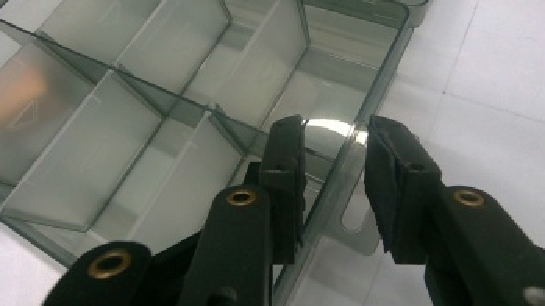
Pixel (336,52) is 0 mm above the table.
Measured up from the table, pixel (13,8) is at 29 mm.
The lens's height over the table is 140 mm.
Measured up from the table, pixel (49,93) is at 20 mm.
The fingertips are 34 mm off the table.
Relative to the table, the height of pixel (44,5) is 20 mm.
